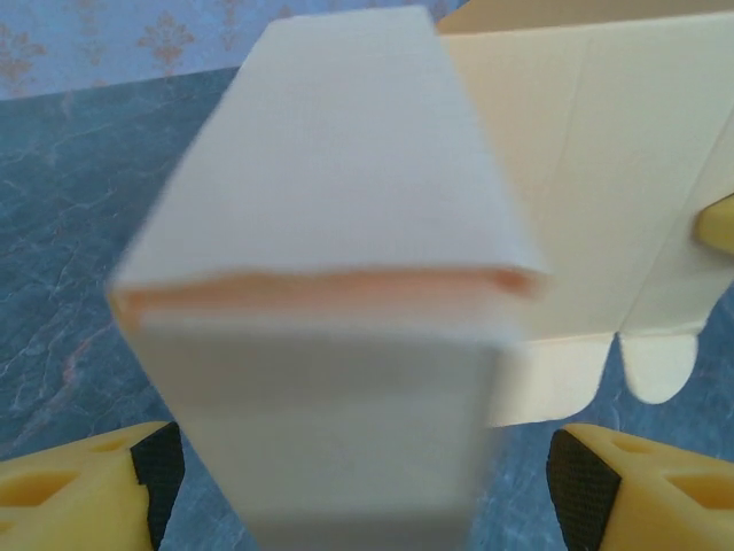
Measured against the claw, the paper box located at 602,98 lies right.
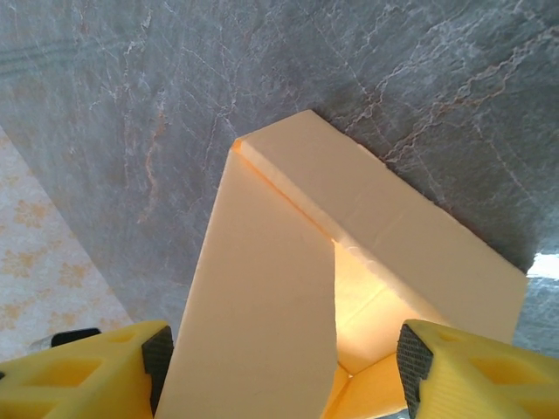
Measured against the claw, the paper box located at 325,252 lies right.
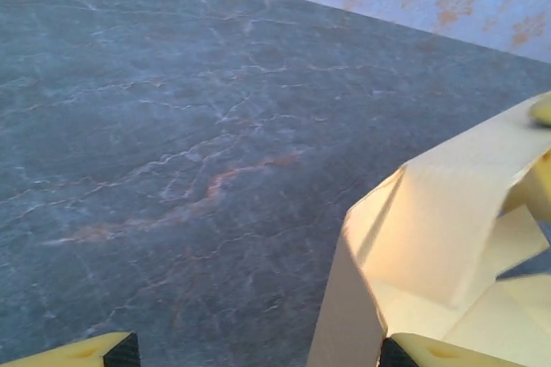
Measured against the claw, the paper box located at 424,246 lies right.
